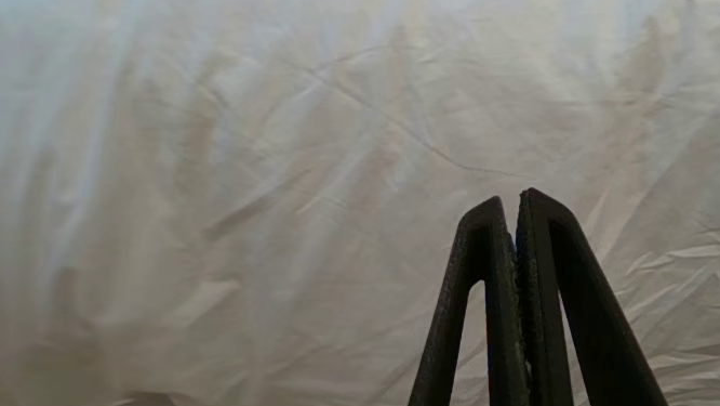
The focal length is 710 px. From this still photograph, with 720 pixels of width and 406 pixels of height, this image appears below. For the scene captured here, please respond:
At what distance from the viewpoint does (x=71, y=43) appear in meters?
0.49

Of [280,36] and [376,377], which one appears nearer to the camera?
[280,36]

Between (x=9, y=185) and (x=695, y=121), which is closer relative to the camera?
(x=695, y=121)

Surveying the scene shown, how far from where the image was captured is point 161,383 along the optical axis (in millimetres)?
591

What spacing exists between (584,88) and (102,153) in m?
0.32

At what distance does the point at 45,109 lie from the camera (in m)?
0.51

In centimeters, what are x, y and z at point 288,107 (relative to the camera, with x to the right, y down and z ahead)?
(-4.2, -5.9, 46.0)

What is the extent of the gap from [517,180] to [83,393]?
47.6 cm

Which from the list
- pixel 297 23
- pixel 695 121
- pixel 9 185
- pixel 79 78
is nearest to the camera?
pixel 695 121

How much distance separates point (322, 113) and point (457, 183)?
0.10 meters

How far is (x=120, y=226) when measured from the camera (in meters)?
0.52

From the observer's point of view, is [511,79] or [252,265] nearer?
[511,79]

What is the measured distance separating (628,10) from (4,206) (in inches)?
17.43

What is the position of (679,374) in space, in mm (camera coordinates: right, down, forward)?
(232, 123, 479)

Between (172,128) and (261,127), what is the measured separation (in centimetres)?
6.1

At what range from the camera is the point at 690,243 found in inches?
16.76

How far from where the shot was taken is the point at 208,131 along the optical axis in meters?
0.48

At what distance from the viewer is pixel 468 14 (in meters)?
0.43

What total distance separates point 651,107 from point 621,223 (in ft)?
0.24

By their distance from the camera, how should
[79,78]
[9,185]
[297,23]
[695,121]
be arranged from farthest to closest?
[9,185] > [79,78] > [297,23] > [695,121]

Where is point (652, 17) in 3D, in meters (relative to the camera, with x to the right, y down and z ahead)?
(0.172, -0.108, 0.401)

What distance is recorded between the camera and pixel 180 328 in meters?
0.55

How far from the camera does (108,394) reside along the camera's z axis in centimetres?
68.5
